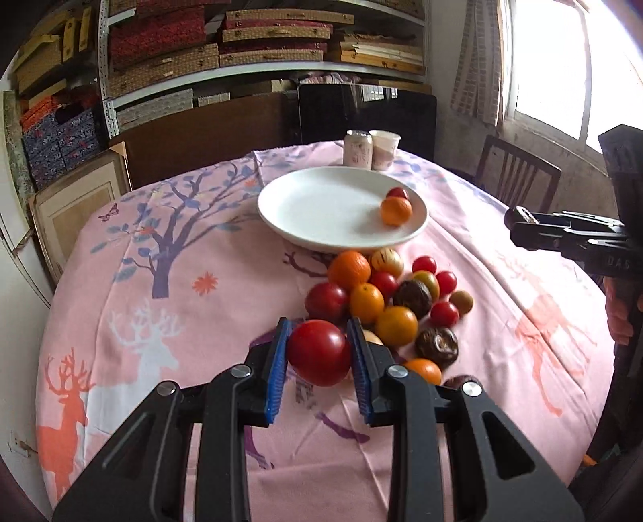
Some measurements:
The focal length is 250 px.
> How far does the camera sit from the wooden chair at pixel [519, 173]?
Depth: 68.1 cm.
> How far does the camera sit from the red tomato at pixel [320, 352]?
Depth: 9.7 cm.
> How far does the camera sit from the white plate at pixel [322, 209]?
Depth: 38.7 cm.
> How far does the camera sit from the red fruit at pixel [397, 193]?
Depth: 36.0 cm.
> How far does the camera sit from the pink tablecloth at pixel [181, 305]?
Depth: 24.7 cm.
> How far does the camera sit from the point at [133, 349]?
Depth: 19.6 cm.
